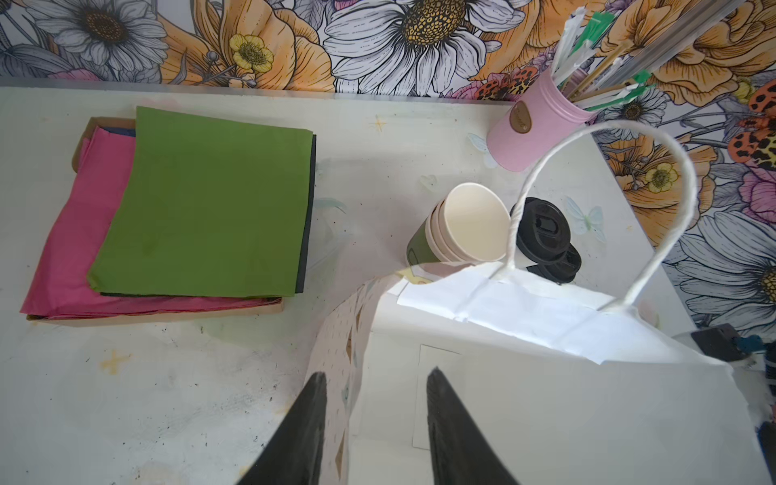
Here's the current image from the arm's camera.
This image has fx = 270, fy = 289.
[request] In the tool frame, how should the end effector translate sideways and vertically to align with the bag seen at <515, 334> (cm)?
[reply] right 9.2 centimeters, then down 4.8 centimeters
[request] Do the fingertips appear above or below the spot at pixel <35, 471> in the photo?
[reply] above
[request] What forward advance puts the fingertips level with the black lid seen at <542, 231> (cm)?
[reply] roughly 25.1 centimeters
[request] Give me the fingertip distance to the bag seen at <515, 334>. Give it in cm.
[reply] roughly 12.5 centimeters
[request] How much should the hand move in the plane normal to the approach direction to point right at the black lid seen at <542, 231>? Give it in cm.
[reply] right 21.6 centimeters, then down 6.8 centimeters
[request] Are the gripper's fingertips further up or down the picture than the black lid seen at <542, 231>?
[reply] down
